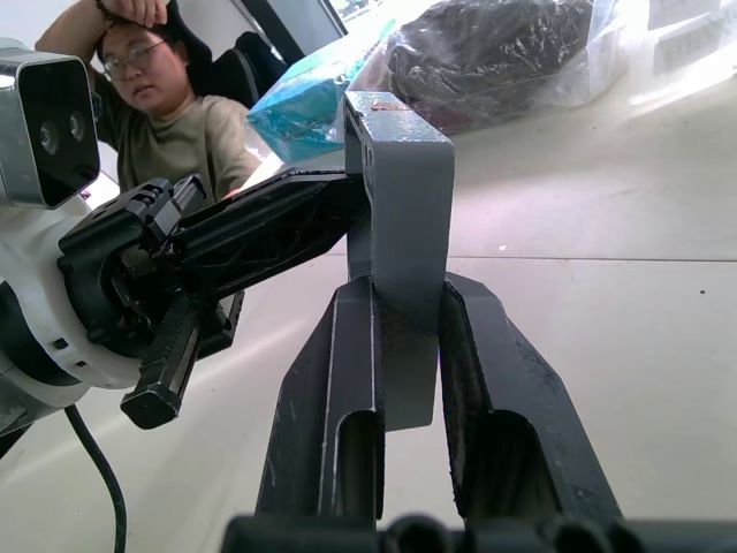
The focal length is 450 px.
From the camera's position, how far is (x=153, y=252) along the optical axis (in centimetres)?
15.0

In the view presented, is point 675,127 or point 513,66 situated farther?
point 513,66

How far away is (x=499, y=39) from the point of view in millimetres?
361

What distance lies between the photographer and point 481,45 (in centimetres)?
36.9

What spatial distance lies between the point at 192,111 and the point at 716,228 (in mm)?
1010

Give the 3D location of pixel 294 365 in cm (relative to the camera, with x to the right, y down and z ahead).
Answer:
(-1.2, 1.4, 7.1)

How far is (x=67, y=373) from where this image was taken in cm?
15.6

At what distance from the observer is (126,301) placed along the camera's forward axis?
0.504 ft

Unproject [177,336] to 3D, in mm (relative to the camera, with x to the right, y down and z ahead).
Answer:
(-60, 19, 139)

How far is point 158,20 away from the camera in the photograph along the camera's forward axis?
0.862m

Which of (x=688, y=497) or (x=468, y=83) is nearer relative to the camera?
(x=688, y=497)

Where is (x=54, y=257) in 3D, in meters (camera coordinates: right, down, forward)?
(-0.105, -0.007, 0.147)

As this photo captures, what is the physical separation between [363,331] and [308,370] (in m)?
0.012

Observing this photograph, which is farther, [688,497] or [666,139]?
[666,139]

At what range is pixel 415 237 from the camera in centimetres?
8.8

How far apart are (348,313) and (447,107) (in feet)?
1.253

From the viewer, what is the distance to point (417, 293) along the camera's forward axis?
0.302 feet

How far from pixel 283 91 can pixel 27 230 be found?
50.5 cm

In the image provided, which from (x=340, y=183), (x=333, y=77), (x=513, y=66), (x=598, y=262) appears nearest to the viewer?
(x=340, y=183)

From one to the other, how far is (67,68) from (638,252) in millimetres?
272

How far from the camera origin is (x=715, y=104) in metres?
0.282

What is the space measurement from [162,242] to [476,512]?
0.128 meters

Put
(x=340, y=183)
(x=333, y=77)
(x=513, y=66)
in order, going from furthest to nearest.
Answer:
(x=333, y=77), (x=513, y=66), (x=340, y=183)
